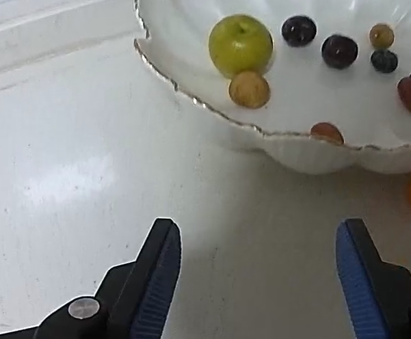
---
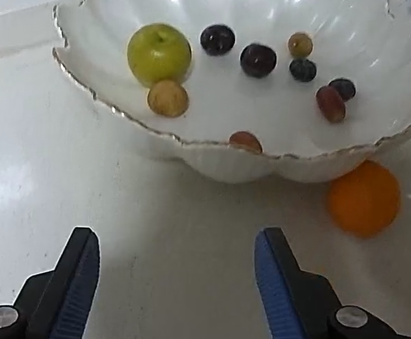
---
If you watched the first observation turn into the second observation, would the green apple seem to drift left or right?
left

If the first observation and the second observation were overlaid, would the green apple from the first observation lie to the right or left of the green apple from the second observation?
right

